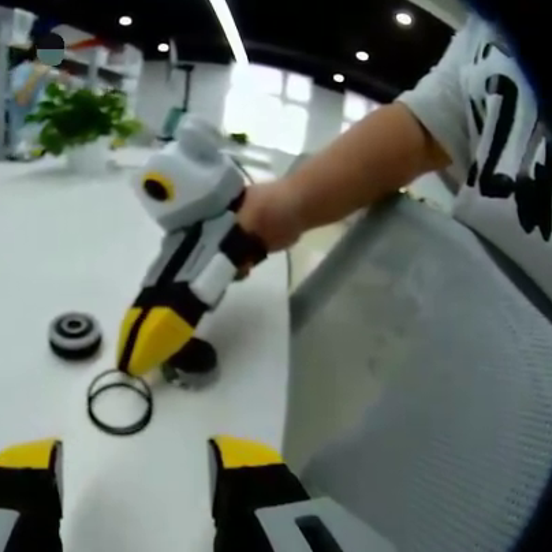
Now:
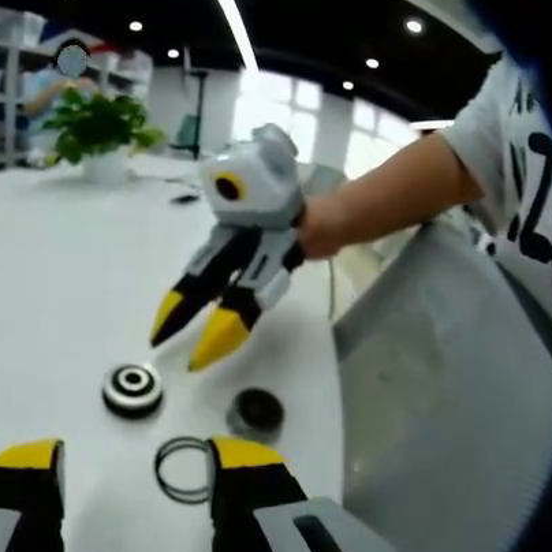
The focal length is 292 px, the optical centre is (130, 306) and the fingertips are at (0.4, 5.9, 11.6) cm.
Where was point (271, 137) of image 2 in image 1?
[190, 128]
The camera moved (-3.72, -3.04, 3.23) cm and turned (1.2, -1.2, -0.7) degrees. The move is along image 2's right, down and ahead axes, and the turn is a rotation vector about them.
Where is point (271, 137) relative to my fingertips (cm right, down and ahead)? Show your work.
In image 1: (190, 128)
Lens distortion: too large to triangulate
Depth by eye ≈ 17.0 cm
Right of the camera ≈ 10.3 cm
Down from the camera ≈ -12.4 cm
From the fingertips = (right, down, depth) - fingertips = (10.3, -12.4, 17.0) - (0.4, 5.9, 11.6) = (9.9, -18.3, 5.4) cm
Between the fingers? no
